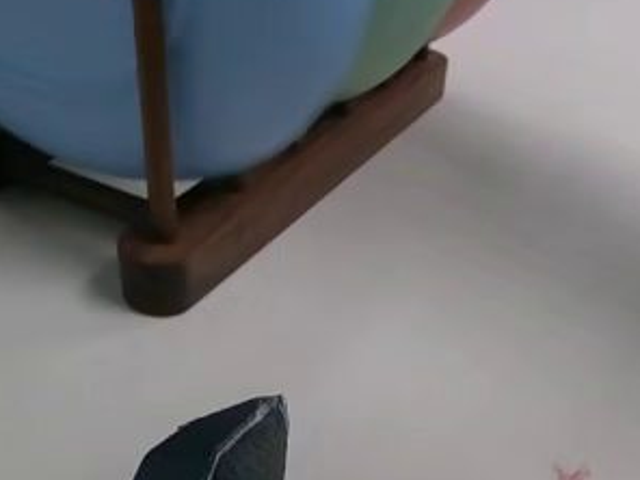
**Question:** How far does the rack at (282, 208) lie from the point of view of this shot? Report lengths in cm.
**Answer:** 29.8

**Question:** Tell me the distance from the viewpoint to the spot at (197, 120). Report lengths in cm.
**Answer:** 25.8

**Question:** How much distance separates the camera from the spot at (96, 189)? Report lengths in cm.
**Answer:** 29.6

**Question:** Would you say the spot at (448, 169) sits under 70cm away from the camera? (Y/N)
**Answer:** Y

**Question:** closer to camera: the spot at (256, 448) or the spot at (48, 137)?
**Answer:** spot at (256, 448)

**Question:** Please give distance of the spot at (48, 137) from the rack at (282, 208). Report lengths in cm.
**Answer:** 7.7

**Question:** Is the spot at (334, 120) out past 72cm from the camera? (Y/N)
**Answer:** N

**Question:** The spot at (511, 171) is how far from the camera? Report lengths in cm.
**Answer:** 35.8

